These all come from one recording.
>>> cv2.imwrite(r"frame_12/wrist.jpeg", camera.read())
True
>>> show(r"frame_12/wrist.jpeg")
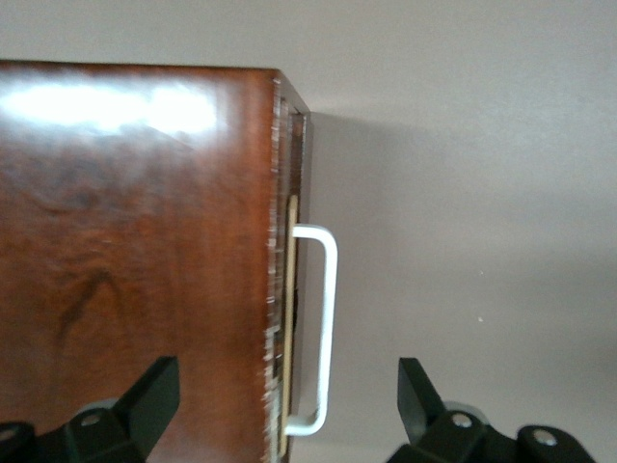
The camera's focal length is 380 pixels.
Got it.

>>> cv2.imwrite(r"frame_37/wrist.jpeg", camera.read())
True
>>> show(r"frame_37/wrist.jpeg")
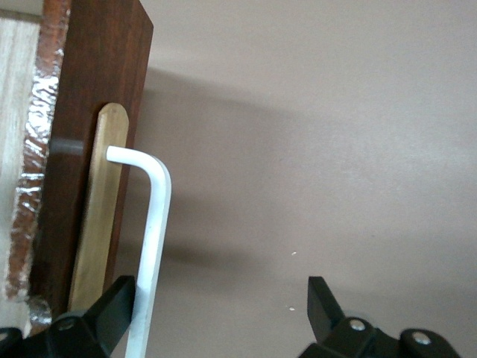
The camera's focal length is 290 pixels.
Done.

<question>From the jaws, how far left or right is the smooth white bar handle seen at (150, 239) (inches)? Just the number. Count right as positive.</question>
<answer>-1.3</answer>
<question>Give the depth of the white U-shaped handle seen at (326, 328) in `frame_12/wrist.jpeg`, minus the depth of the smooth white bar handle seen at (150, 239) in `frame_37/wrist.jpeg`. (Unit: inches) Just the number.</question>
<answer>5.8</answer>
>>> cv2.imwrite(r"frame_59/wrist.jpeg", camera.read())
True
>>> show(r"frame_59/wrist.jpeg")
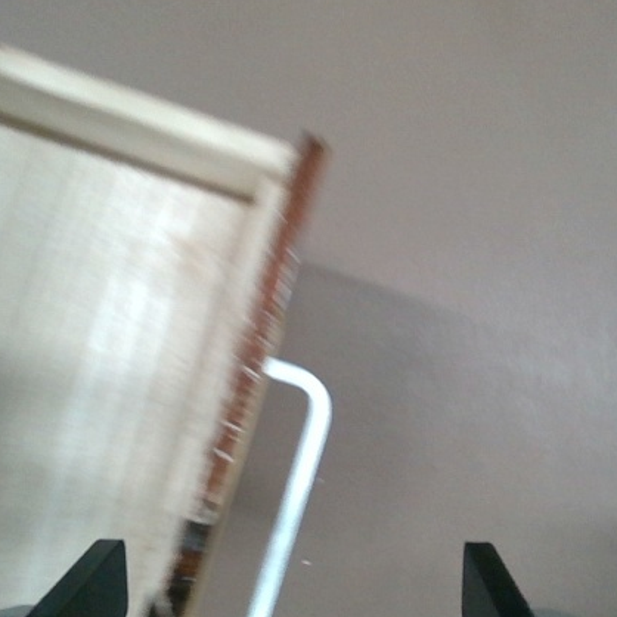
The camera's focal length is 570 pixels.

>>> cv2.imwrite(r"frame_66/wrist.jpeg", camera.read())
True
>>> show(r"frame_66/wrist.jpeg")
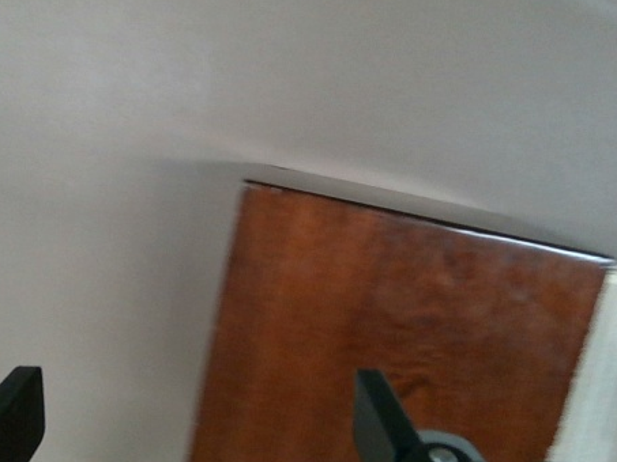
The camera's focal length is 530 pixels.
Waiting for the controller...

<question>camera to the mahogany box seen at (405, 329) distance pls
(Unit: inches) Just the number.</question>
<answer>14.8</answer>
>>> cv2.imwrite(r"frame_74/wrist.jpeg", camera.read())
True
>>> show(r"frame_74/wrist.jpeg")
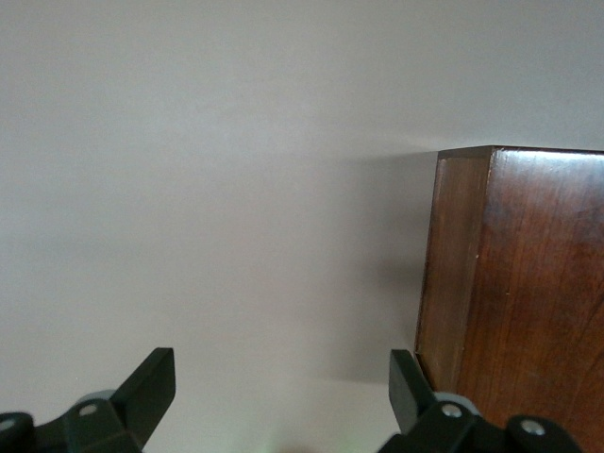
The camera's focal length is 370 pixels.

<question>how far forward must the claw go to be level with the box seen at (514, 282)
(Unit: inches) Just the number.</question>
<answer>8.6</answer>
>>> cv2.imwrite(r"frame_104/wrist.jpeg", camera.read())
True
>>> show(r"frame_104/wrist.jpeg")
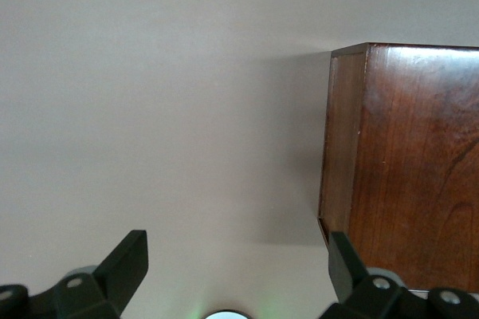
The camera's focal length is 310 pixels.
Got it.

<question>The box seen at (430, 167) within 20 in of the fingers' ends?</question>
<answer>Yes</answer>
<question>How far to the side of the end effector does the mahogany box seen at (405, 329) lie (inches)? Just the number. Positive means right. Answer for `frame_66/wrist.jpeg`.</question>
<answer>+5.3</answer>
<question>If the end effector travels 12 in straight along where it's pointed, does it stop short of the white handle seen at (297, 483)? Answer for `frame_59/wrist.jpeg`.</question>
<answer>No</answer>
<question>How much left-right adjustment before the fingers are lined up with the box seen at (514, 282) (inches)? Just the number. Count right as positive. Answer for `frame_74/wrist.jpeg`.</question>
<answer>+9.1</answer>
